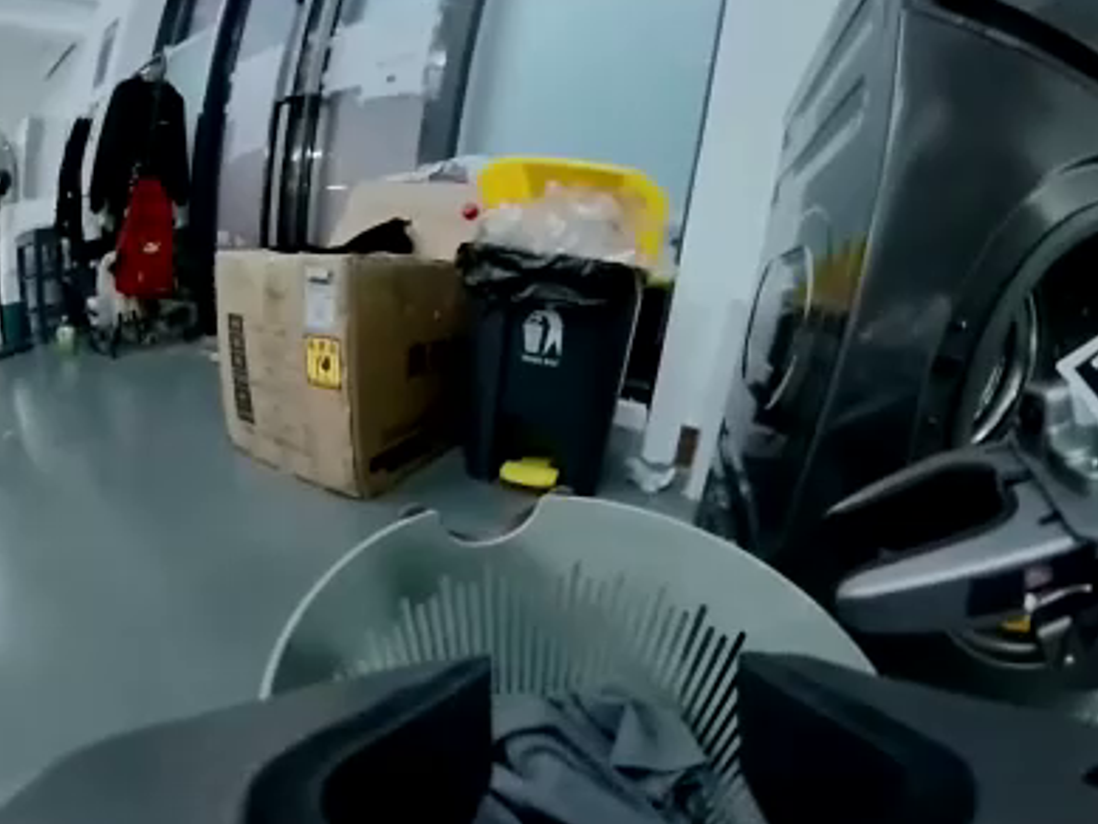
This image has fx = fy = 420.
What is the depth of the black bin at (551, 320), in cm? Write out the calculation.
Physical size ≈ 31.9 cm
Edge pixels: (471, 359), (619, 381)
Size in pixels = √((619 − 471)² + (381 − 359)²) = 150 px
Depth = focal length × physical size / size in pixels = 420 × 31.9 / 150 = 89.3 cm
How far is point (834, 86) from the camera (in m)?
0.320
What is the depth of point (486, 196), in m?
0.800
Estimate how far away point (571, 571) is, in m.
0.365
